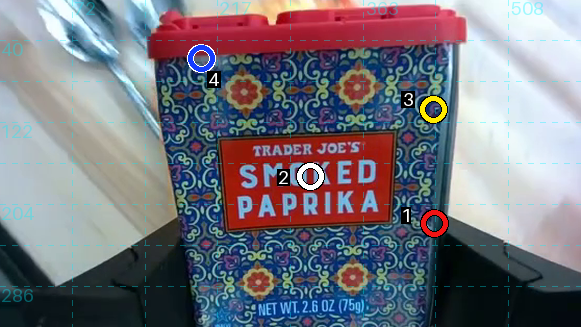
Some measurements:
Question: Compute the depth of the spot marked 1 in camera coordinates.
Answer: roughly 74 millimetres

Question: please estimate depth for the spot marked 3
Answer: roughly 66 millimetres

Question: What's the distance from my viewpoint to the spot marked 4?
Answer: roughly 61 millimetres

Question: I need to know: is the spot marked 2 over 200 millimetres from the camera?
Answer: no

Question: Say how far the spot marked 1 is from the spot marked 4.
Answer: roughly 59 millimetres

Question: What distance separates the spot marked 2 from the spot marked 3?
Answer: roughly 27 millimetres

